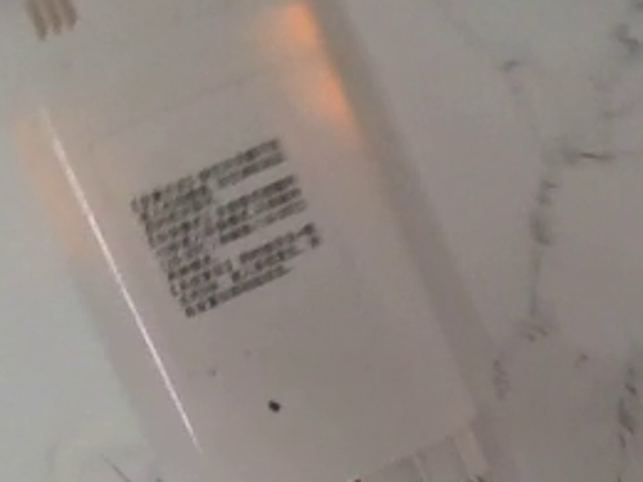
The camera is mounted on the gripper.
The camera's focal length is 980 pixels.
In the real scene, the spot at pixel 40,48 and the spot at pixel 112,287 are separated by 39 mm, point to point.
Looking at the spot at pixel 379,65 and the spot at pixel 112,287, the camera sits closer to the spot at pixel 112,287.
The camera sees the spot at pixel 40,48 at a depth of 157 mm.
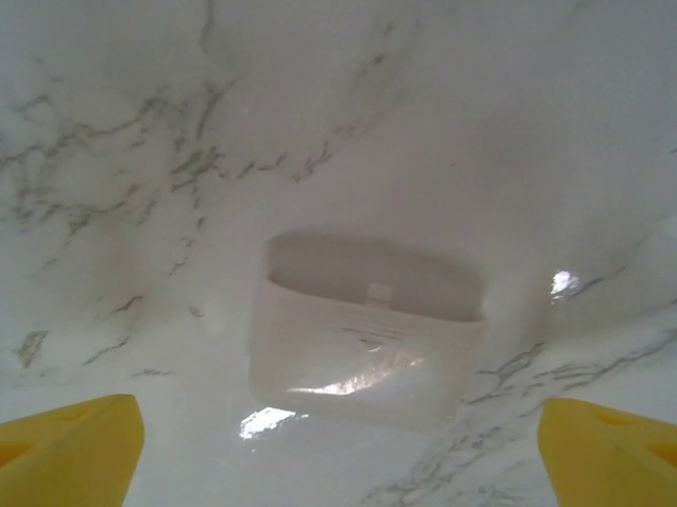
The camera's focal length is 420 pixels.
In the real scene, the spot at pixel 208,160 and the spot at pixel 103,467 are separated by 66 mm, point to point.
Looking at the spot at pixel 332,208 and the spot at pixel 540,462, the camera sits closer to the spot at pixel 332,208.
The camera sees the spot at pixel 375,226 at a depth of 97 mm.
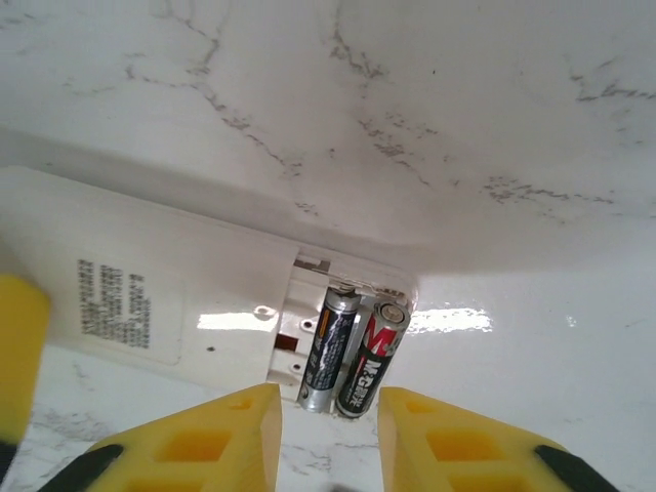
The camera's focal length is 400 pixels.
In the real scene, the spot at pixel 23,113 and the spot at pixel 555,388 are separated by 178 mm, point to point.
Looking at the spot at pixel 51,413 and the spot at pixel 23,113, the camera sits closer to the spot at pixel 23,113.
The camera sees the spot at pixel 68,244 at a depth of 110 mm.
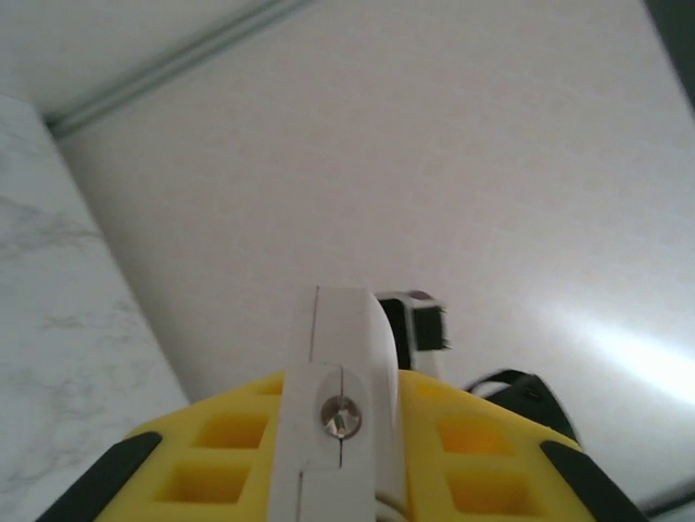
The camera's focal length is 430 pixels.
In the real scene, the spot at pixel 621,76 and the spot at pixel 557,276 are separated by 334 mm, point to point.
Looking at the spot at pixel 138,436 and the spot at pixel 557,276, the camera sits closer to the spot at pixel 138,436.
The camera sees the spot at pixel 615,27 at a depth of 668 mm.
